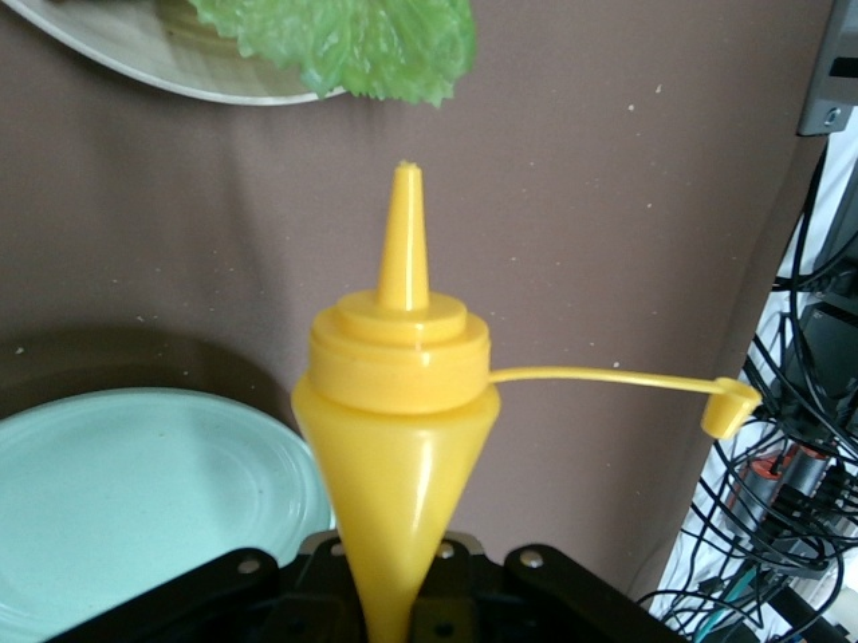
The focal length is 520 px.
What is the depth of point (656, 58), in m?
0.28
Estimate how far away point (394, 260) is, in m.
0.11
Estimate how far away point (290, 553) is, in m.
0.32
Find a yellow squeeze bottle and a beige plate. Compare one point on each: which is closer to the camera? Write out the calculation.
Yellow squeeze bottle: at (397, 405), depth ≈ 10.5 cm
Beige plate: at (153, 40), depth ≈ 17.6 cm
Compare the depths: 10.5 < 17.6
Answer: yellow squeeze bottle
